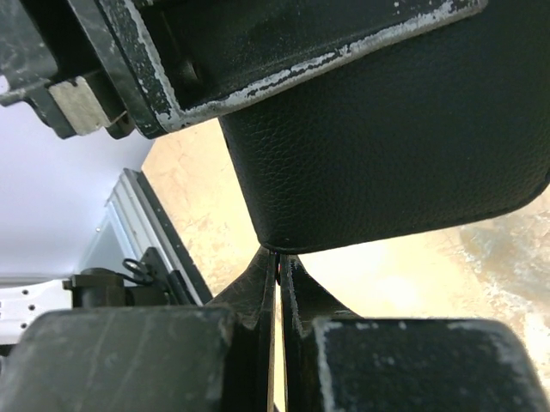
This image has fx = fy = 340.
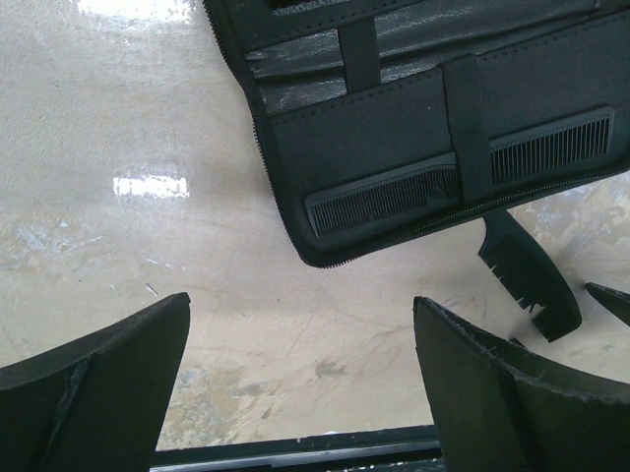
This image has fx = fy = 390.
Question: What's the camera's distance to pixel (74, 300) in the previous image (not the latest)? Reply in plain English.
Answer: In camera coordinates, pixel (74, 300) in the previous image (not the latest) has a depth of 38.5 cm.

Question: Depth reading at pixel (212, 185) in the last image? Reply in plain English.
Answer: Pixel (212, 185) in the last image sits 21.0 cm from the camera.

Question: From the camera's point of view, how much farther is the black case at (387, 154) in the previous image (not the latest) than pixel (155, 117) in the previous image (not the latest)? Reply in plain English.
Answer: The depth of the black case at (387, 154) in the previous image (not the latest) minus the depth of pixel (155, 117) in the previous image (not the latest) comes out to 3.3 cm.

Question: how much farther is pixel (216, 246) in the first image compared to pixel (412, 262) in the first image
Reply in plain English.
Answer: The camera's distance to pixel (216, 246) in the first image is greater than its distance to pixel (412, 262) in the first image by 16.6 cm.

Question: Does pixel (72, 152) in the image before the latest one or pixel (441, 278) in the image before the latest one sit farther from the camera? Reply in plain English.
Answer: Between pixel (72, 152) in the image before the latest one and pixel (441, 278) in the image before the latest one, the one lying at greater depth is pixel (72, 152) in the image before the latest one.

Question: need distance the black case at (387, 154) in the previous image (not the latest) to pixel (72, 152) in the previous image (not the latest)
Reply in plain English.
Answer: In the real scene, the black case at (387, 154) in the previous image (not the latest) and pixel (72, 152) in the previous image (not the latest) are separated by 62.7 cm, point to point.

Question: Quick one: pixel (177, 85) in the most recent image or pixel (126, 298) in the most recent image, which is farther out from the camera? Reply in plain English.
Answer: Given pixel (126, 298) in the most recent image and pixel (177, 85) in the most recent image, the farther one from the lens is pixel (126, 298) in the most recent image.

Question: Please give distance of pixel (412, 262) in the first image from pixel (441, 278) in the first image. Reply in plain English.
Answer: The distance separating pixel (412, 262) in the first image and pixel (441, 278) in the first image is roughly 2.7 cm.

